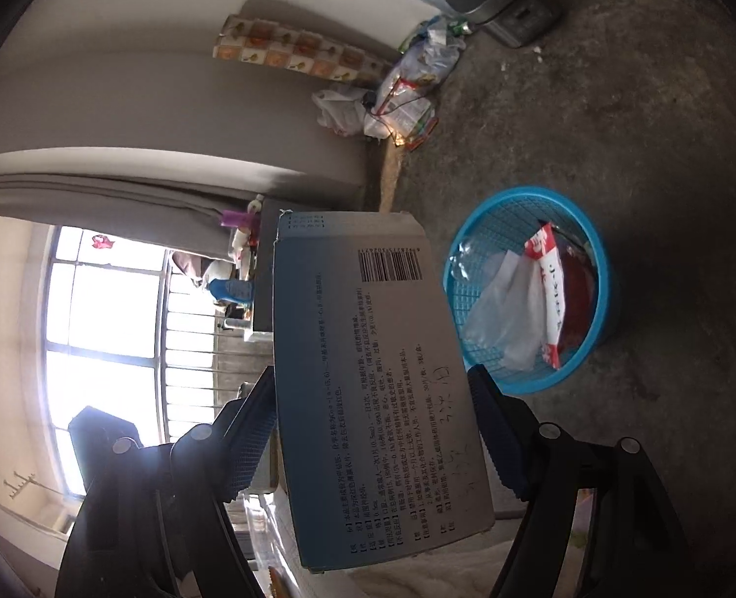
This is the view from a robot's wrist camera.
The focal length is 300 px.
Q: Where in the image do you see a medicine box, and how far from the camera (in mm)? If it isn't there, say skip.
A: <369, 390>, 99 mm
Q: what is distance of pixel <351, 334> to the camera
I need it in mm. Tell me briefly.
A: Somewhere near 107 mm.
